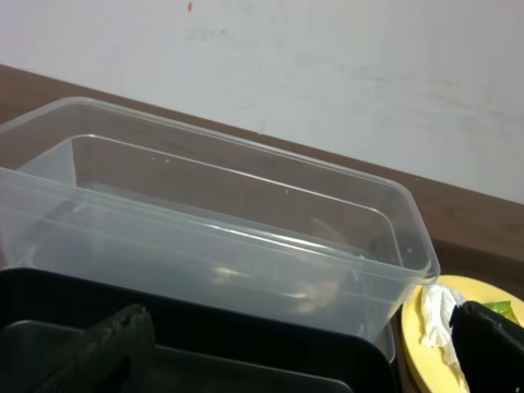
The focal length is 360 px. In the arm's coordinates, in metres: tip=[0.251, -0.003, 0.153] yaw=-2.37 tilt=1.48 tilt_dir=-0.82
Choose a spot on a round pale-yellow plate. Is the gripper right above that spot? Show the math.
Round pale-yellow plate: at (435, 377)
Going straight down, the gripper lands: below the image
Offset right in the image ≈ 0.157 m
Offset up in the image ≈ 0.103 m
Image right, in the arm's axes = (cos(yaw), sin(yaw)) = (cos(-2.37), sin(-2.37)) = (-0.717, -0.697)
Image up, in the arm's axes = (-sin(yaw), cos(yaw)) = (0.697, -0.717)
Move = offset right × image right + offset up × image up = 0.157 × (-0.717, -0.697) + 0.103 × (0.697, -0.717) = (-0.041, -0.183) m
New position = tip + move = (0.251, -0.003) + (-0.041, -0.183) = (0.210, -0.186) m
Length of the move = √((-0.041)² + (-0.183)²) = 0.188 m
Lined up (within 0.02 m)? 0.188 ≥ 0.02, so no
